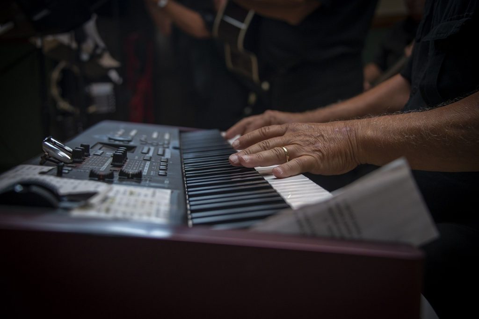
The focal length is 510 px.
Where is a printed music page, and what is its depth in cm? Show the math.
Pixel: (365, 211)
Edge pixels: (251, 228), (424, 204)
Size in the image = √((424 - 251)² + (228 - 204)²) = 175 px
Physical size ≈ 16.9 cm
Depth = focal length × physical size / size in the image = 510 × 16.9 / 175 = 49.3 cm
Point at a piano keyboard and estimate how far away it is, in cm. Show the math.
Pixel: (235, 186)
Edge pixels: (184, 170), (329, 196)
Size in the image = √((329 - 184)² + (196 - 170)²) = 147 px
Physical size ≈ 18.9 cm
Depth = focal length × physical size / size in the image = 510 × 18.9 / 147 = 65.6 cm
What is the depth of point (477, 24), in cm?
70.3
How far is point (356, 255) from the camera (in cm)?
48.2
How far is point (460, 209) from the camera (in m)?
0.74
